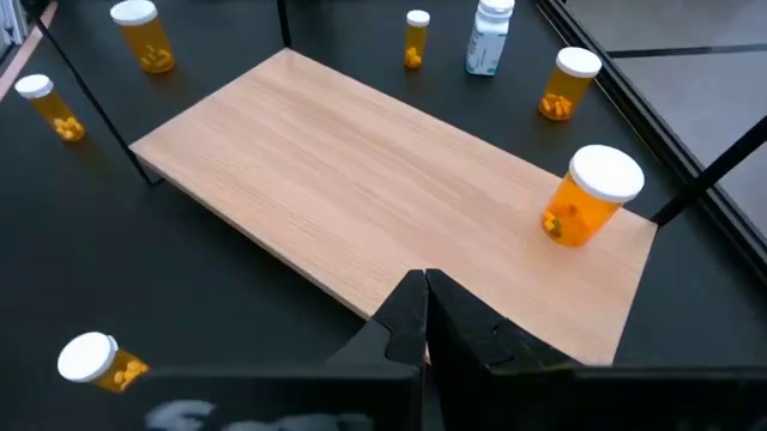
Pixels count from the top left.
Would the camera flash's light be weaker by the time it reached the white cap at <605, 172> than at the newly placed bottle at <477, 65>?
No.
Trimming the image upward from its lower edge, which of the white cap at <605, 172> or the small amber bottle at <32, 85> is the first to be trimmed off?
The white cap.
If the white cap at <605, 172> were shoved sideways into the newly placed bottle at <477, 65>, which side of the white cap at <605, 172> would take the hit, right or left, as the camera sees it?
Left.
Which side edge, right or left, would the white cap at <605, 172> leave the frame through if it took the longest horizontal path out?
Left.
Looking from the camera, where would a wedge on the newly placed bottle at <477, 65> stop it from drifting sideways into the small amber bottle at <32, 85>, left or right?
Left.
If y grows downward from the top of the photo, does the white cap at <605, 172> have a smaller y than the small amber bottle at <32, 85>?
No.
